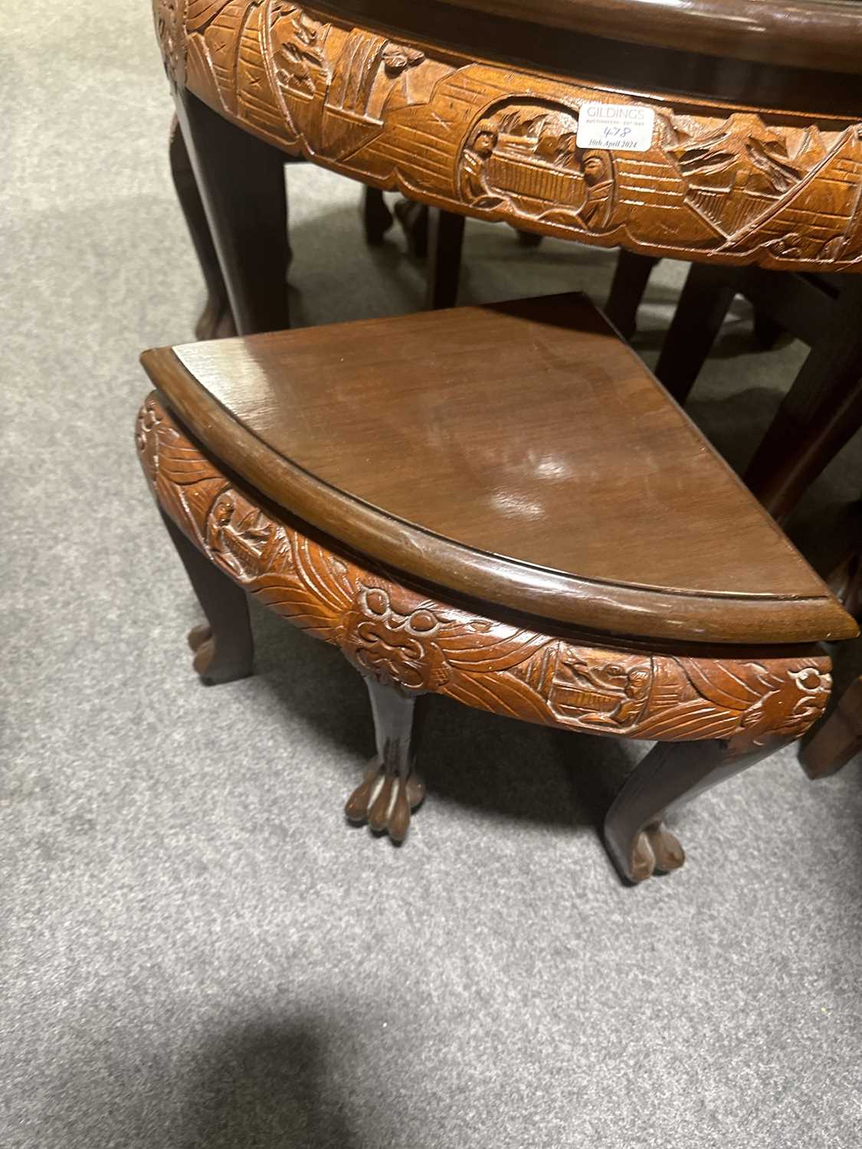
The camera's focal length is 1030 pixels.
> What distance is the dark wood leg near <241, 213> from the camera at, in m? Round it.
0.83 meters
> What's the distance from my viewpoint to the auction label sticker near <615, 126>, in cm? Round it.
58 centimeters
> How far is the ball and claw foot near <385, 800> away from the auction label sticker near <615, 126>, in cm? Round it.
50 centimeters
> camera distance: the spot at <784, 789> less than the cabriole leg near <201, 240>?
Yes
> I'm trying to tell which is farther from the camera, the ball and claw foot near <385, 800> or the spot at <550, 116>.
The ball and claw foot near <385, 800>
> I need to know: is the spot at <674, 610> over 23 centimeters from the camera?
Yes
